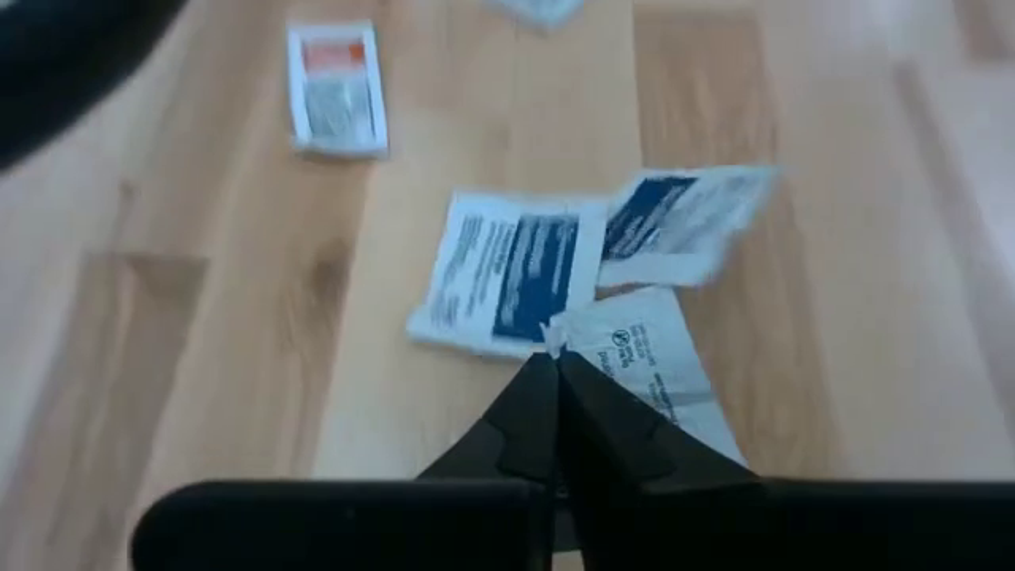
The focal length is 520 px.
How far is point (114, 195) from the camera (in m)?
0.164
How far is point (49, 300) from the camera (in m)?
0.150
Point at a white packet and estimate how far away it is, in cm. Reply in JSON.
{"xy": [516, 268], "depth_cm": 15.0}
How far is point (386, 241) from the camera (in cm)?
15.5
